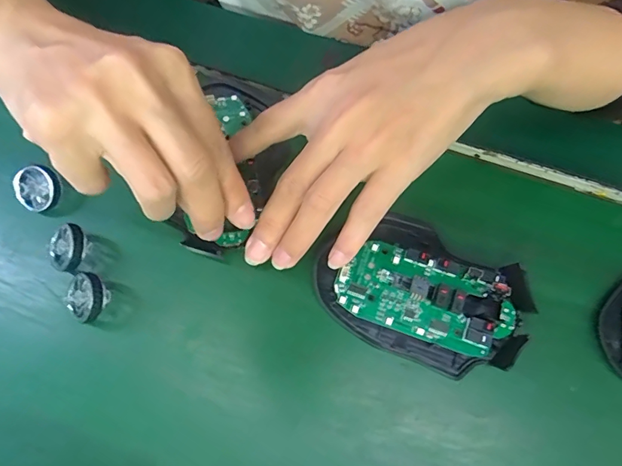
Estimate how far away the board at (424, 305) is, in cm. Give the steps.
Edges: (319, 248), (529, 340)
Actual span ≈ 12.7 cm
Span in the image = √((529 - 319)² + (340 - 248)²) = 229 px
Focal length ≈ 430 px
Distance from the camera = focal length × actual span / span in the image = 430 × 12.7 / 229 = 23.8 cm
